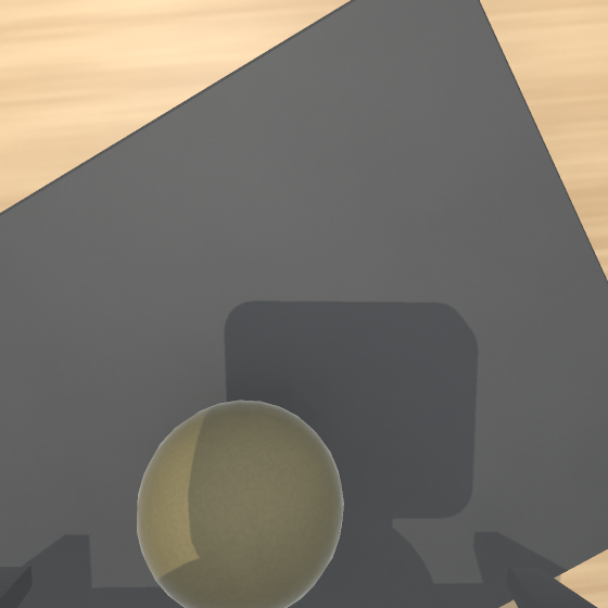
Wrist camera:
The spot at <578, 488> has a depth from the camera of 13 cm.
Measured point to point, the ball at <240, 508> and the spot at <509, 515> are 8 cm apart.
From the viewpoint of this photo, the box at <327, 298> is 12 cm away.
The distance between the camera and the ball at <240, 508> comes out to 9 cm.
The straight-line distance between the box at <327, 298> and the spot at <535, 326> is 5 cm.
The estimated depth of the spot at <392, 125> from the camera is 12 cm.
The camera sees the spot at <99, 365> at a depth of 12 cm.
